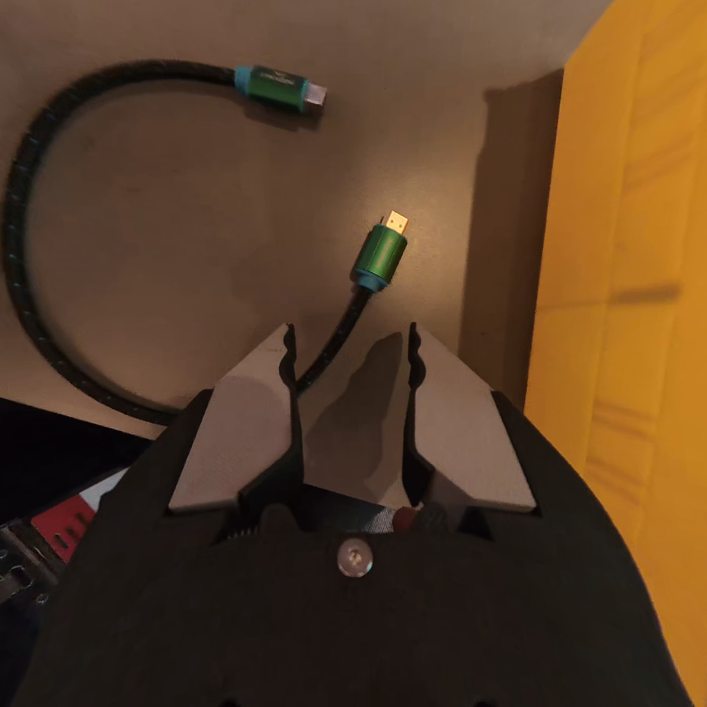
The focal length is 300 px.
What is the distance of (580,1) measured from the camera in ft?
0.53

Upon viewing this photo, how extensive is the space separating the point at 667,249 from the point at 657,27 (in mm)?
87

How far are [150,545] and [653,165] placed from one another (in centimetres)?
17.9

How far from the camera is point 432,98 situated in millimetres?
159

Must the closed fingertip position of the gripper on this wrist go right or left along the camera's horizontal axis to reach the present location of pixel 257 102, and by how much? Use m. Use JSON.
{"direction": "left", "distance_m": 0.047}

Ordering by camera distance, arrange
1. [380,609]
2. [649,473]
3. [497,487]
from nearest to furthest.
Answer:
[380,609], [497,487], [649,473]

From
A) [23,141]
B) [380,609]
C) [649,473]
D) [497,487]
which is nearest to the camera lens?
[380,609]

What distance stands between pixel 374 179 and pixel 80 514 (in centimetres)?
32.8

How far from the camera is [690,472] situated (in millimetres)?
79

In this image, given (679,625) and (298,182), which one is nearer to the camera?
(679,625)

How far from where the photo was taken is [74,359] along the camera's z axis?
0.501 ft

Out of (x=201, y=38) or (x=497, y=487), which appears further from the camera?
(x=201, y=38)

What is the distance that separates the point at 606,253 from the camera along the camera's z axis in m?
0.12

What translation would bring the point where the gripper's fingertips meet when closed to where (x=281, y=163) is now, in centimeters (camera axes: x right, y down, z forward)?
(-3.7, -8.5, 0.2)

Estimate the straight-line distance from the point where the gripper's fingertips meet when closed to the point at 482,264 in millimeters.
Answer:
84

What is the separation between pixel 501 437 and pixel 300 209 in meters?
0.14

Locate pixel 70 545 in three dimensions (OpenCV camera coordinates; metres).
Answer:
(-0.206, 0.140, 0.216)

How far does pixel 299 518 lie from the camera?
0.583 ft

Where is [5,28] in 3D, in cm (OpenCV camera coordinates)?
(-16.1, -15.0, 13.7)

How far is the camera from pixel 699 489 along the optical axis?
0.08 metres

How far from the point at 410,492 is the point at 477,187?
165mm

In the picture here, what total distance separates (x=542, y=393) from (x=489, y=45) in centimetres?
18.6

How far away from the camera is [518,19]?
0.522 feet

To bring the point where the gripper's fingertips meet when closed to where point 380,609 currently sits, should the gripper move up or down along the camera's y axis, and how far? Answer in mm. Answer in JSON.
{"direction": "down", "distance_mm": 52}

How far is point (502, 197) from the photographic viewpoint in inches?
6.57

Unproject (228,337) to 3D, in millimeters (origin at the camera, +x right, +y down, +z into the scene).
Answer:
(-67, -9, 160)

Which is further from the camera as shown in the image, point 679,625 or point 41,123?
point 41,123
